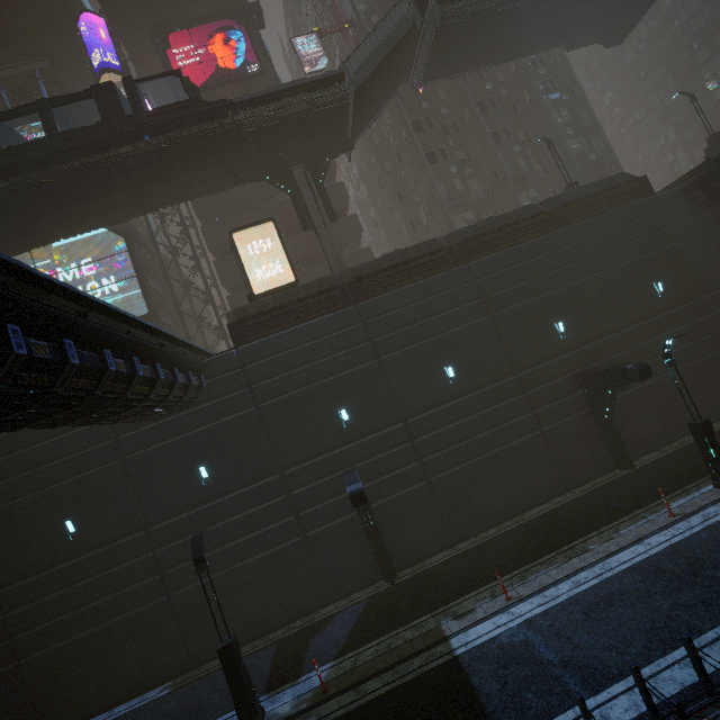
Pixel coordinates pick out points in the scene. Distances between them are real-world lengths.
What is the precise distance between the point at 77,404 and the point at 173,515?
8.85 meters

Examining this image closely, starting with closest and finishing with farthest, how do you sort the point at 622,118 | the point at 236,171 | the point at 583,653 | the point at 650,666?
the point at 650,666 < the point at 583,653 < the point at 236,171 < the point at 622,118

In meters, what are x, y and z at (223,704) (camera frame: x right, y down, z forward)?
(-4.55, 11.47, 11.98)

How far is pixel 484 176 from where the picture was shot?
31.4m

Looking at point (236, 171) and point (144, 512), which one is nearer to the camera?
point (144, 512)

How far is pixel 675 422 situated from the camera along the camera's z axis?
58.9 ft

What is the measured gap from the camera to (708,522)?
1143 centimetres

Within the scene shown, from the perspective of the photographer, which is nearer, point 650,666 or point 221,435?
point 650,666

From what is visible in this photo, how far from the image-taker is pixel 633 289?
18.7 metres

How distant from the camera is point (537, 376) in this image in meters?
17.5

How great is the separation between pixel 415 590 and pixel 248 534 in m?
7.34

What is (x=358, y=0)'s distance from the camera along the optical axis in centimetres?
3041

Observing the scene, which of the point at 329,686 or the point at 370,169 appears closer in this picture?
the point at 329,686

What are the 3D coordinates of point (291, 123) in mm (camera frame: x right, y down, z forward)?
(-3775, -13136, 19969)

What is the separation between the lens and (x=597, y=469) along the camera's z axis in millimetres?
17312

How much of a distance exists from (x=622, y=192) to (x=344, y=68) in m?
16.6

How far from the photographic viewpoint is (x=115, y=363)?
30.5ft

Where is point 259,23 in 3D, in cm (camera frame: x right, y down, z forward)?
(-877, -2934, 3134)

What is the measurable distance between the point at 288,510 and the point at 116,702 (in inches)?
394

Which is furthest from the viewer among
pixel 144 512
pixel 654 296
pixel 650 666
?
pixel 654 296

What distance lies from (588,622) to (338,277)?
16.0 metres

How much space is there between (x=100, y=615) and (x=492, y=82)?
144 feet

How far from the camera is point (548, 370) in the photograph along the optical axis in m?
17.5
